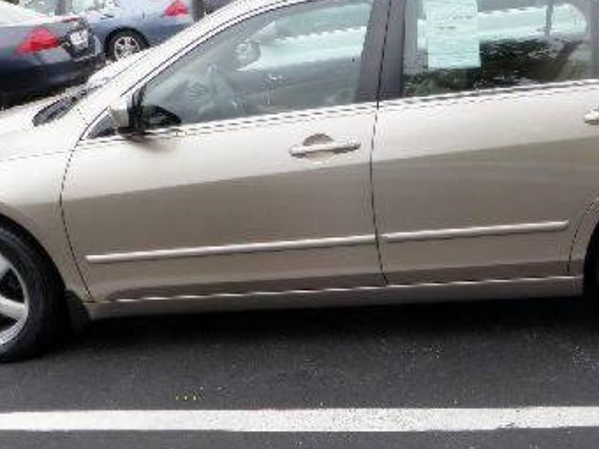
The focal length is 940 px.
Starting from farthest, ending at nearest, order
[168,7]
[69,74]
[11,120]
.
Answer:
[168,7] → [69,74] → [11,120]

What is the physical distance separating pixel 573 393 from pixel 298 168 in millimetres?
1413

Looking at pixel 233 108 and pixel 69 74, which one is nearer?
pixel 233 108

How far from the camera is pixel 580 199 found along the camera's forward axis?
3.76 meters

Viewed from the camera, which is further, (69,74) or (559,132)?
(69,74)

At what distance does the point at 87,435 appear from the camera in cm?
362

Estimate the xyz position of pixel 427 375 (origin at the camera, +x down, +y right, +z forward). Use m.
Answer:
(0.62, 0.53, 3.86)

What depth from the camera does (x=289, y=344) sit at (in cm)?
430

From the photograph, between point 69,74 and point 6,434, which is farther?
point 69,74

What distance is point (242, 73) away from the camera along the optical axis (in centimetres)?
413

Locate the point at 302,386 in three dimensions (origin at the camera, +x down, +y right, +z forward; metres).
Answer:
(0.66, 0.01, 3.87)

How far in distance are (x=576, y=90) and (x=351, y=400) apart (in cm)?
155

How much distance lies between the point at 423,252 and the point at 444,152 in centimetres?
43

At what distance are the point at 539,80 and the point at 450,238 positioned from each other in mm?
758

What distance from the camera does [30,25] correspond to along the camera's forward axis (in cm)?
1079

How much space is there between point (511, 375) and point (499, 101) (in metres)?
1.13

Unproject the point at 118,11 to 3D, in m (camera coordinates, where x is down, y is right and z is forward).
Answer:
(-3.46, -2.91, 15.57)

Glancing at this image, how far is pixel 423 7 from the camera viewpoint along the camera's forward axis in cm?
394

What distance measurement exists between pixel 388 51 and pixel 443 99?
1.01 feet

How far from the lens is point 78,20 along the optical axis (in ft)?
38.5

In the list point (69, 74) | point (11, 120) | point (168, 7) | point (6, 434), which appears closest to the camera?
point (6, 434)

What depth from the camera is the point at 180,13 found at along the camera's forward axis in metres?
15.7

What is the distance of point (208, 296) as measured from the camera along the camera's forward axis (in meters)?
4.13
